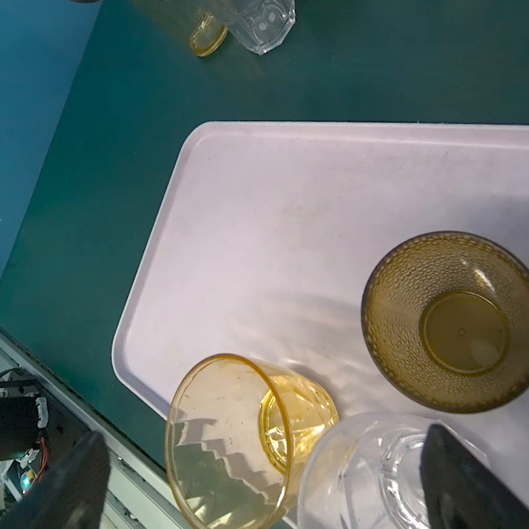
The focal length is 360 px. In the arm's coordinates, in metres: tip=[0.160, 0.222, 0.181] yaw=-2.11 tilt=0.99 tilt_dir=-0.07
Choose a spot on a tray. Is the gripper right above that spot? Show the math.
Tray: pixel (291, 203)
Where the gripper would land: (359, 425)
Gap right in the image ≈ -0.073 m
Gap up in the image ≈ 0.160 m
Image right, in the arm's axes = (cos(yaw), sin(yaw)) = (cos(-2.11), sin(-2.11)) = (-0.513, -0.858)
Image up, in the arm's axes = (-sin(yaw), cos(yaw)) = (0.858, -0.513)
Move = gap right × image right + gap up × image up = -0.073 × (-0.513, -0.858) + 0.160 × (0.858, -0.513) = (0.175, -0.019) m
New position = tip + move = (0.160, 0.222) + (0.175, -0.019) = (0.335, 0.203) m
Length of the move = √(0.175² + (-0.019)²) = 0.176 m
Lined up (within 0.02 m)? 0.176 ≥ 0.02, so no
